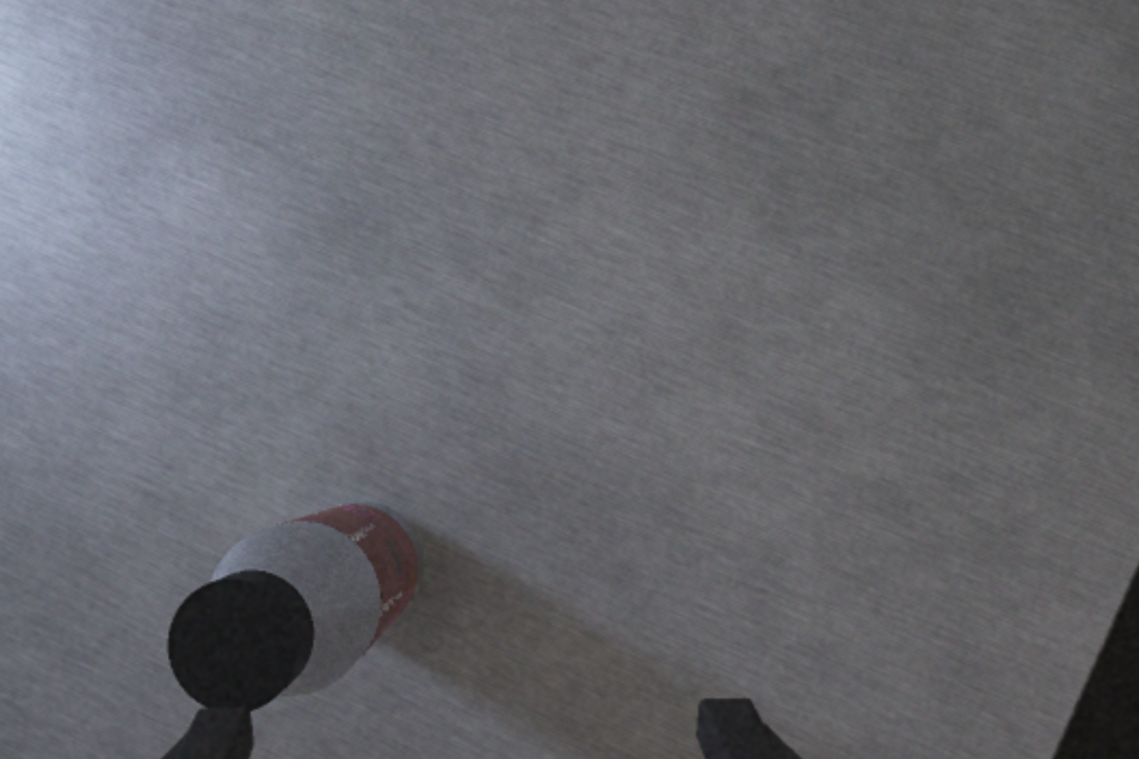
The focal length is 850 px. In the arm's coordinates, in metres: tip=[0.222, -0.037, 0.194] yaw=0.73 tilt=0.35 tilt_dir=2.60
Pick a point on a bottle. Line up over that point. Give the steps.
Bottle: at (295, 606)
Where the gripper would land: (523, 564)
Offset right in the picture ≈ -0.046 m
Offset up in the picture ≈ 0.009 m, ignoring height (the point only appears below the landing spot because of the viewpoint)
Picture right, in the arm's axes = (cos(yaw), sin(yaw)) = (cos(0.73), sin(0.73)) = (0.745, 0.667)
Picture up, in the arm's axes = (-sin(yaw), cos(yaw)) = (-0.667, 0.745)
Move = offset right × picture right + offset up × picture up = -0.046 × (0.745, 0.667) + 0.009 × (-0.667, 0.745) = (-0.040, -0.024) m
New position = tip + move = (0.222, -0.037) + (-0.040, -0.024) = (0.182, -0.061) m
Length of the move = √((-0.040)² + (-0.024)²) = 0.047 m
Lined up before moving (within 0.02 m)? 0.047 ≥ 0.02, so no
